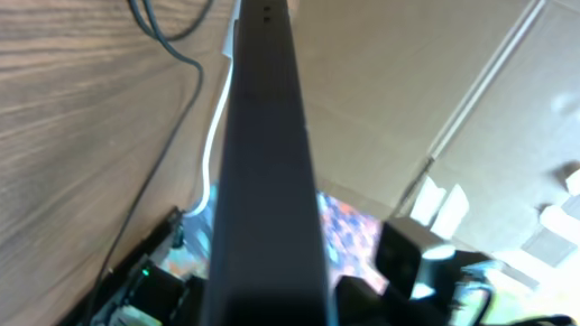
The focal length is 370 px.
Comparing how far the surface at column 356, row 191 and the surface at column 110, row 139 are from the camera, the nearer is the surface at column 110, row 139.
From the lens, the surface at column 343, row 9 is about 82.2 centimeters away.
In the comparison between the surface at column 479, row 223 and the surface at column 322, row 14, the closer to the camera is the surface at column 322, row 14.
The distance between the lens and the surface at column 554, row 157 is 86.1 centimeters.
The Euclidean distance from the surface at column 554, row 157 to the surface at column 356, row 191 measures 45.2 centimeters.
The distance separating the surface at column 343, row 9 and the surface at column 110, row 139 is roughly 65.4 centimeters.
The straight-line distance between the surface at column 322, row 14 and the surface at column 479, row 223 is 65.8 centimeters.
